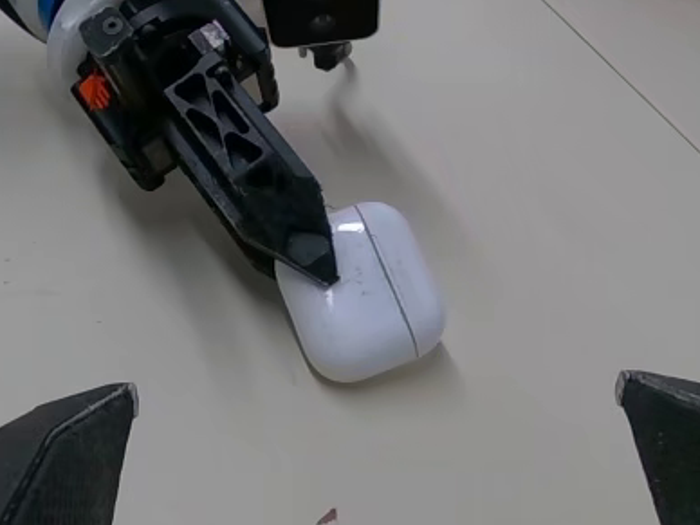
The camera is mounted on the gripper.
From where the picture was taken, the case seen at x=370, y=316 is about 214 millimeters away.
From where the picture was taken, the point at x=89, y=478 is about 82 millimeters away.
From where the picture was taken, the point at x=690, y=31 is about 432 millimeters away.
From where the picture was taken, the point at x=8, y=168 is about 268 millimeters away.
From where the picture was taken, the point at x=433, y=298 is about 221 millimeters away.
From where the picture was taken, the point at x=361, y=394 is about 218 millimeters away.
